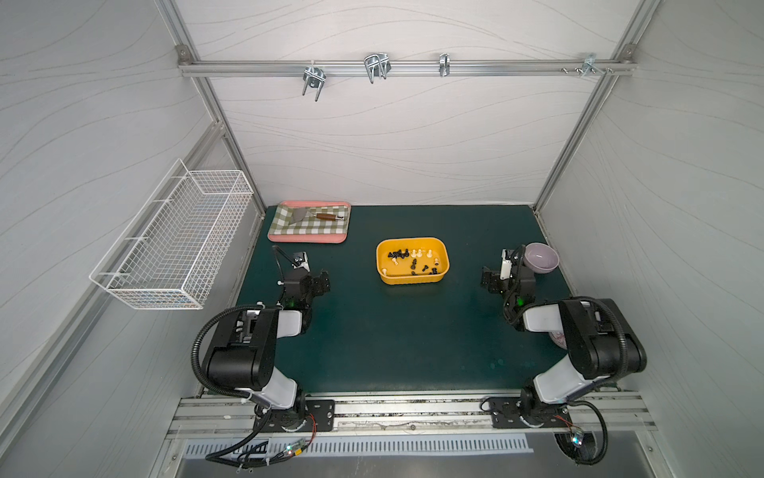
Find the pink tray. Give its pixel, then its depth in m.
(330, 238), 1.128 m
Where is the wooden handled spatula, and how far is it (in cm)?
(299, 214), 120.4 cm
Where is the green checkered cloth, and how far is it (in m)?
(281, 224), 1.170 m
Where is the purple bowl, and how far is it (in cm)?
(538, 257), 104.9 cm
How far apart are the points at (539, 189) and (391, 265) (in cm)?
71.1
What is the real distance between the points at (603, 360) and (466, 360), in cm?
43.3
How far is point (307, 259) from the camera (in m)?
0.874
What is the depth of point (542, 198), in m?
1.214
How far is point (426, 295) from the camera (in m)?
0.975
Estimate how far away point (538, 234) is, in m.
1.169
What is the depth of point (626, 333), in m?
0.491
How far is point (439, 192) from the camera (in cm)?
123.3
